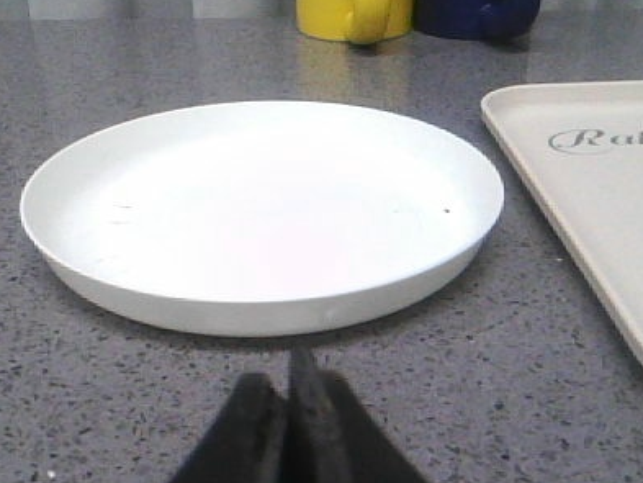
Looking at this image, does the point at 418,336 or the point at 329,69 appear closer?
the point at 418,336

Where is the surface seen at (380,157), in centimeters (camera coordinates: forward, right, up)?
(37.4, 2.7, 3.9)

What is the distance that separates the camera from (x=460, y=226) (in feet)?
1.033

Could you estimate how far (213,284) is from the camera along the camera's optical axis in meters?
0.282

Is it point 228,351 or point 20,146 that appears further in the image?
point 20,146

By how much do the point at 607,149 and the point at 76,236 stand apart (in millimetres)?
244

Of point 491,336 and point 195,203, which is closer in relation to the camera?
point 491,336

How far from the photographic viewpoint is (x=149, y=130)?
1.246 feet

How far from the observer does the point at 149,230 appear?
319 millimetres

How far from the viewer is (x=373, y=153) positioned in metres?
0.377

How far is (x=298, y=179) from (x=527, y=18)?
25.8 centimetres

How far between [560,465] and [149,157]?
23.8cm

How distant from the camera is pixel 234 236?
31.4 centimetres

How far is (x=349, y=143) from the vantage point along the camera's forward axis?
1.267ft

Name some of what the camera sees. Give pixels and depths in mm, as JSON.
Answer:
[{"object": "white plate", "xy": [259, 205], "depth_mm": 339}]

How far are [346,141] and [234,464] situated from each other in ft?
1.004

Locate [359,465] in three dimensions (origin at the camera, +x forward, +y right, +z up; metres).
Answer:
(0.089, 0.004, -0.025)

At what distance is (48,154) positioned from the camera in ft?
1.302
